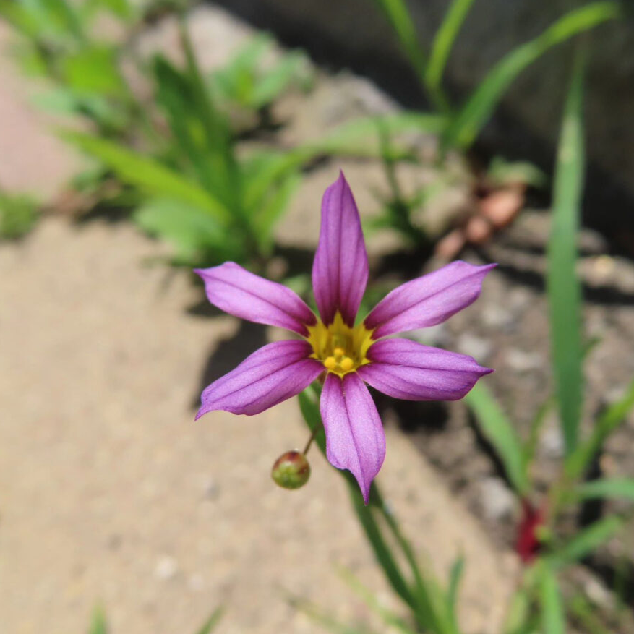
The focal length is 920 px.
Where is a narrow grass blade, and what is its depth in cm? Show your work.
Pixel: (566, 264)
Opposite edges: (566, 450), (578, 53)
Size in pixels = √((578 - 566)² + (450 - 53)²) = 397 px
True size ≈ 2.6 cm
Depth = focal length × true size / size in pixels = 920 × 2.6 / 397 = 6.0 cm
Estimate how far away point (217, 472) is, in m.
0.08
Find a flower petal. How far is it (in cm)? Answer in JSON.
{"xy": [340, 256], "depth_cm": 4.3}
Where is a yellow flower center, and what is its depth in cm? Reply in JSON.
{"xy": [340, 345], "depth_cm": 4.7}
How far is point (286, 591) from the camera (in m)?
0.07
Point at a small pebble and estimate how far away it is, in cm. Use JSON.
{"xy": [495, 499], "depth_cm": 7.3}
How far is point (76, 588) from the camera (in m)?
0.08
